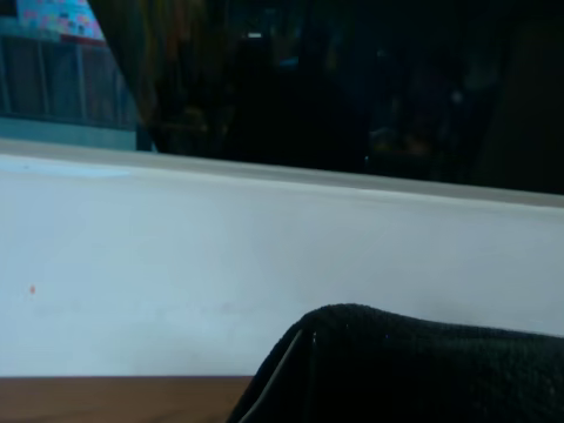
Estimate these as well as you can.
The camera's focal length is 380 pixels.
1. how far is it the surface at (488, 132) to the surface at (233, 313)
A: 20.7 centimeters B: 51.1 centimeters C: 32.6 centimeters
B
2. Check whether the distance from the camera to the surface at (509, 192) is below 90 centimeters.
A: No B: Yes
B
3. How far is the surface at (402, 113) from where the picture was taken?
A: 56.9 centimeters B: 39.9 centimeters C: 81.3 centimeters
A
